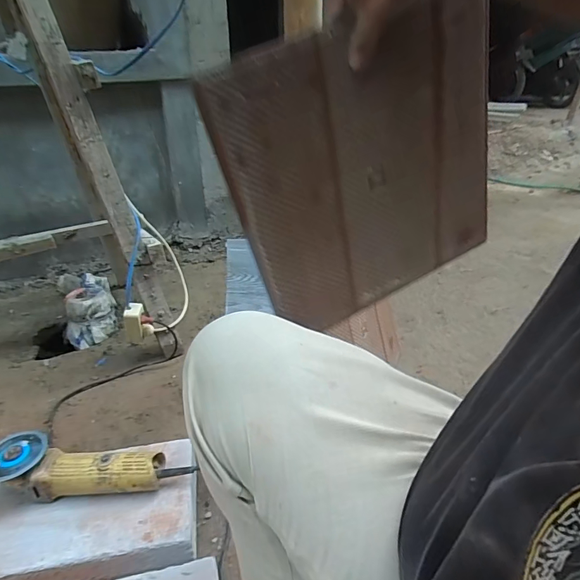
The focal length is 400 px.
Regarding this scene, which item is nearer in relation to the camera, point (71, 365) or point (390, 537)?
point (390, 537)

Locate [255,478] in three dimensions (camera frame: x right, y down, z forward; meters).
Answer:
(-0.031, 0.167, 0.359)

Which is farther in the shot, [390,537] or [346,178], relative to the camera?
[346,178]

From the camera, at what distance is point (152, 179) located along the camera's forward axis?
167.7 cm

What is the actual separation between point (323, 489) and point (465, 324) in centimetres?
107.8

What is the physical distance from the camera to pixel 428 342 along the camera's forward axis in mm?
1195

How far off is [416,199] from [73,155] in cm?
114.2

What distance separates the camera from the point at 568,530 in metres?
0.164

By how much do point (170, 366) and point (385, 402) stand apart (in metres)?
0.856

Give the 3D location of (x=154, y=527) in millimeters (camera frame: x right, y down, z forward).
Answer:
(-219, 380, 641)

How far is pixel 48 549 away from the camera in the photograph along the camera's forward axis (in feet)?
2.000

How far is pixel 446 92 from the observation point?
0.532 metres

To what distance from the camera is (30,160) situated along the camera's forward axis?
141.9 centimetres

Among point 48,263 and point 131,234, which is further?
point 48,263

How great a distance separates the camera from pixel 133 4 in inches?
60.29

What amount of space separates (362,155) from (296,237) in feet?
0.446

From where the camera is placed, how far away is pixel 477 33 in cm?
51.8

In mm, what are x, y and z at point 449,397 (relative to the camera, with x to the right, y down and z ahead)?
(161, 108, 415)

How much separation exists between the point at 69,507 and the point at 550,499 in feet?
2.429

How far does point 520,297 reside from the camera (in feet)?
4.702

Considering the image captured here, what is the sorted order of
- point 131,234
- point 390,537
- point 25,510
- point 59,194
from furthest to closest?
point 59,194
point 131,234
point 25,510
point 390,537

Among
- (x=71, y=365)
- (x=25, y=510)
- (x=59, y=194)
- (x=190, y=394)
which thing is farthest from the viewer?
(x=59, y=194)

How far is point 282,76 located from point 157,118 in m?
1.318
